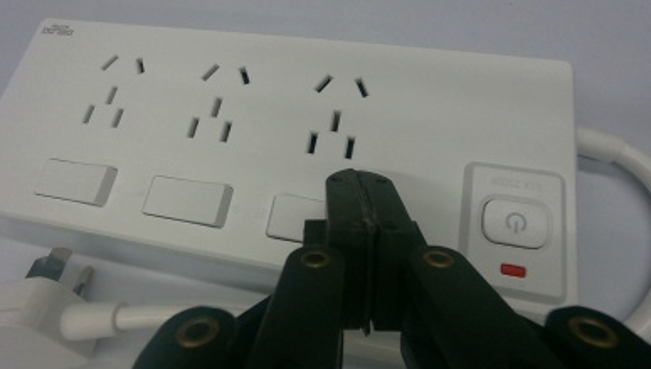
The power button seen at x=513, y=223 is at a depth of 106mm.
When pixel x=31, y=272 and pixel x=475, y=272 are compared by camera distance, the farther is pixel x=31, y=272.
The range from the camera to pixel x=264, y=115 is 128mm.
Pixel x=391, y=112 sits 123mm from the camera.
Looking through the camera, pixel x=460, y=208 is about 110mm away.
From where the picture was taken, pixel x=475, y=262 is about 104mm away.
Pixel x=475, y=186 appears at a camera distance of 111mm.
